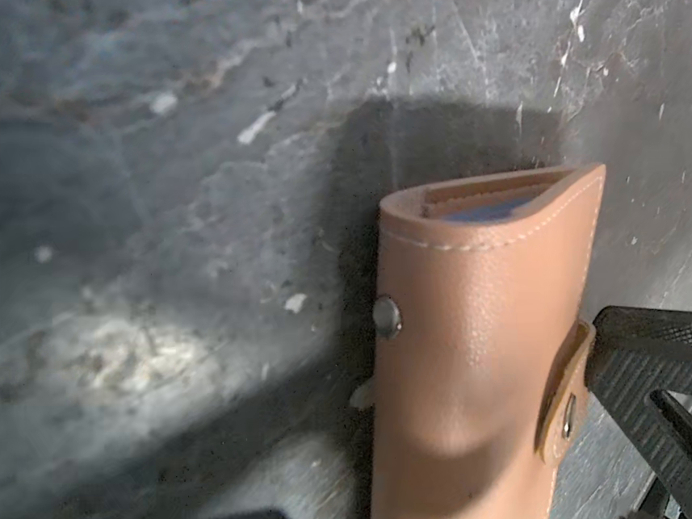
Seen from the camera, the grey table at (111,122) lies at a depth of 6.5 centimetres.
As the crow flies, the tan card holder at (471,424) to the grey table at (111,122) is 6.6 centimetres.
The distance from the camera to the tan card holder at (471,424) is 9.0 centimetres.
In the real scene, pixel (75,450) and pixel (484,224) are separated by 5.8 centimetres, point to point.
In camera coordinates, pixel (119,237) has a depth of 6.9 centimetres.
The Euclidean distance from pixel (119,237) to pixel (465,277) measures 4.4 centimetres.
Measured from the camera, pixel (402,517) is 9.8 centimetres away.
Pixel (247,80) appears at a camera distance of 7.3 centimetres.
